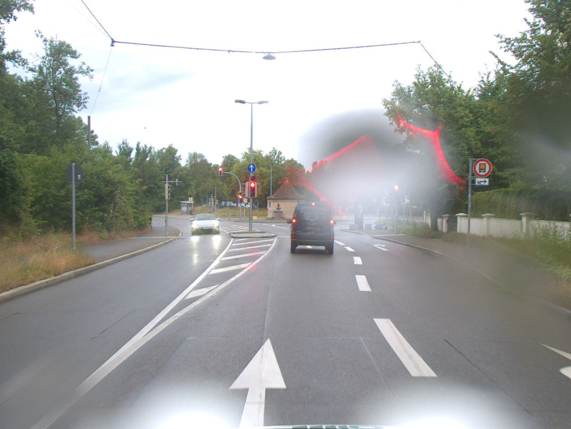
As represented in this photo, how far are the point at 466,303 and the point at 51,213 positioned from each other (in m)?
24.7

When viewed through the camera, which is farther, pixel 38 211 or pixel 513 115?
pixel 38 211

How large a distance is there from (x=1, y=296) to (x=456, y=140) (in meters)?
26.2

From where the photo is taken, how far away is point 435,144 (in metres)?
31.0

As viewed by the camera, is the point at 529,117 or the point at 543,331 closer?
the point at 543,331

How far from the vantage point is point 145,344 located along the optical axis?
6.92 m

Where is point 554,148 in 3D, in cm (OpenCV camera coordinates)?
(917, -215, 1930)

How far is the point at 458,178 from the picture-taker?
102 feet

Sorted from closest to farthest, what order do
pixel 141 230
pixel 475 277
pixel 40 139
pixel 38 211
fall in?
1. pixel 475 277
2. pixel 38 211
3. pixel 141 230
4. pixel 40 139

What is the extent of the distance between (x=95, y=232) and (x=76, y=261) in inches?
664

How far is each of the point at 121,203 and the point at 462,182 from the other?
2075cm

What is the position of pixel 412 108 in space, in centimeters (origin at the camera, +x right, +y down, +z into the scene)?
(710, -565, 3193)

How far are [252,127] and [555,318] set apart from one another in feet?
99.9

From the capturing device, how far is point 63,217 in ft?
96.6

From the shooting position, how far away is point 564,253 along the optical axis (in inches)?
459

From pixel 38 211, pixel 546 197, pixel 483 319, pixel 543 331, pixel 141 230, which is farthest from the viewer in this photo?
pixel 141 230

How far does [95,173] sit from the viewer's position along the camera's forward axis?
3144cm

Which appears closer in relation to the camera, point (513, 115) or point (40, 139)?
point (513, 115)

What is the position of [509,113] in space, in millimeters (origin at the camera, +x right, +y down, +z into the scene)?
(8460, -3631, 21457)

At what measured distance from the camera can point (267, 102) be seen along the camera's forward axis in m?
37.7

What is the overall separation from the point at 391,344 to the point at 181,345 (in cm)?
245

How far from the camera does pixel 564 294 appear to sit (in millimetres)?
9255

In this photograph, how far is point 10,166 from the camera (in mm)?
23216
